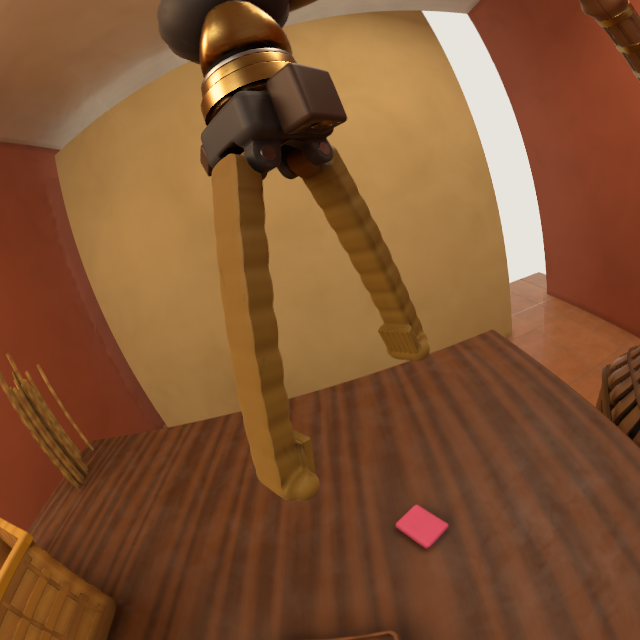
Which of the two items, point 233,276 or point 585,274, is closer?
point 233,276

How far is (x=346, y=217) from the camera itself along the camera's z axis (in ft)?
0.614

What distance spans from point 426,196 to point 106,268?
1.953 meters

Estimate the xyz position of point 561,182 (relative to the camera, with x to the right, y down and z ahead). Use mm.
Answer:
(1734, -987, 1350)

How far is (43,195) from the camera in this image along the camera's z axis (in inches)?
48.13

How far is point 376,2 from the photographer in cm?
105.4

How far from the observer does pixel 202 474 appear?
51.1cm

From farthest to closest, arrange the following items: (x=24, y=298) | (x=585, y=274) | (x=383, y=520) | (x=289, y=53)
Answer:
(x=585, y=274)
(x=24, y=298)
(x=383, y=520)
(x=289, y=53)

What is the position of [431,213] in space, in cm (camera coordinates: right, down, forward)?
(61.3, -58.6, 141.0)

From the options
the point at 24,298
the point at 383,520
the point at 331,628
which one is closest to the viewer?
the point at 331,628

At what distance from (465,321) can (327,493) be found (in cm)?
155.7

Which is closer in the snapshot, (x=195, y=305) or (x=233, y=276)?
(x=233, y=276)

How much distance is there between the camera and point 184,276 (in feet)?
4.830

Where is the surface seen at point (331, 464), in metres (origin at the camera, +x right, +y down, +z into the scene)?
(0.020, 0.254, 0.457)

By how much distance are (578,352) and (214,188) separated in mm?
1994

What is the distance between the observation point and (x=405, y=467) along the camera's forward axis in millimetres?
398

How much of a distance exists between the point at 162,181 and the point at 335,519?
1.672m

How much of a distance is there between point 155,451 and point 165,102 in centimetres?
171.9

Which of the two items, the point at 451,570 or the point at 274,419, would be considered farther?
the point at 451,570

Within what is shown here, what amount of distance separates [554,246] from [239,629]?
2.678 meters

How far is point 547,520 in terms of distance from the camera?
0.211 m

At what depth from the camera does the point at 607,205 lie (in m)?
1.017

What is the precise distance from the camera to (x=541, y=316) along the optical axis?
172.8cm
